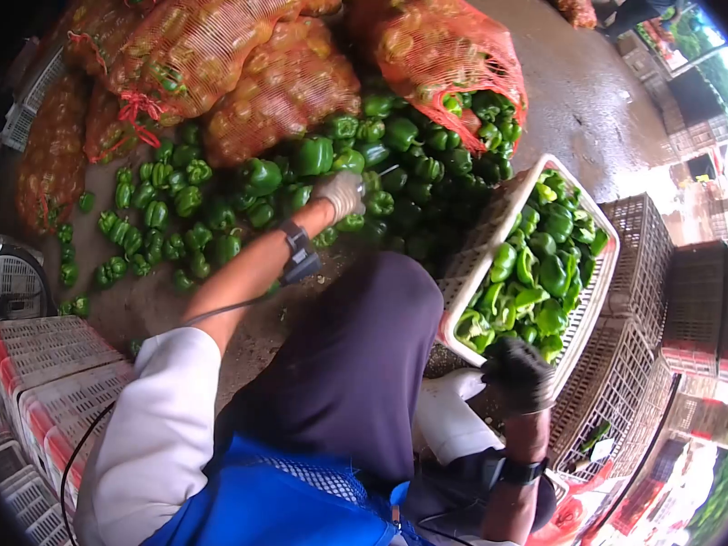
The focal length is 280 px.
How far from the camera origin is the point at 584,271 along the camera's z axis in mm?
548

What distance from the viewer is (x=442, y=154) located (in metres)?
0.648

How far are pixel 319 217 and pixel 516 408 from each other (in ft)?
1.268

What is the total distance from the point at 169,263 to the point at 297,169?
433mm

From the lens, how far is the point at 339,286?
26.8 cm

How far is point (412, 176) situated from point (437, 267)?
246 millimetres

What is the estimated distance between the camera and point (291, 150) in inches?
23.76

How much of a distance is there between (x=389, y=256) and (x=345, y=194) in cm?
21.2

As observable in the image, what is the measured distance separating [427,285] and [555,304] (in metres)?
0.418

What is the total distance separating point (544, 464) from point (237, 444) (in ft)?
1.338

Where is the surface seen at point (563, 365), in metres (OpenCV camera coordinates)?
(0.464, 0.212, 0.503)

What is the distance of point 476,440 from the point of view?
0.453m

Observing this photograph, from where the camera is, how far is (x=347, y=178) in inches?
17.63

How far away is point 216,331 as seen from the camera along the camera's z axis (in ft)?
0.883

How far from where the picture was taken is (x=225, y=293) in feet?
0.950

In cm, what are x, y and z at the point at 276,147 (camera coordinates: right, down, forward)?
(-22.2, -31.6, 63.3)

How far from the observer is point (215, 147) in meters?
0.588

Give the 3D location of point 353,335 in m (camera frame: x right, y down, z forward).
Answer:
(-0.010, 0.058, 0.256)
